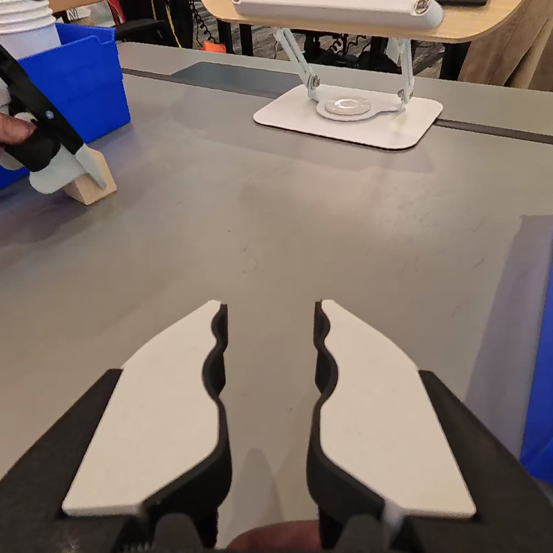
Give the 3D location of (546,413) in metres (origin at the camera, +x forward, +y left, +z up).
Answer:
(0.157, -0.123, -0.064)

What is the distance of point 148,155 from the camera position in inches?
18.64

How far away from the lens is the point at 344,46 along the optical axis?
9.330 feet

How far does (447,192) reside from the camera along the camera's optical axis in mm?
379

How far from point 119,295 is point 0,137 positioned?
150 millimetres

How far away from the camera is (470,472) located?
63 millimetres

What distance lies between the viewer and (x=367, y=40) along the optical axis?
3260 mm

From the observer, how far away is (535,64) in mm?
1183

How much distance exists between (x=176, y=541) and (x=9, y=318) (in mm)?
289

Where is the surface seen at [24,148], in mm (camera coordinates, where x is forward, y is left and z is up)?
(313, 207, 99)

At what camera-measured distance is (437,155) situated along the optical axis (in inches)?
17.26

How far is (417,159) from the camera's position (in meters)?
0.43

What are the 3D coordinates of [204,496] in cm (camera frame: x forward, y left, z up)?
(6.5, 1.4, -4.4)

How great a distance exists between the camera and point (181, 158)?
0.46 metres
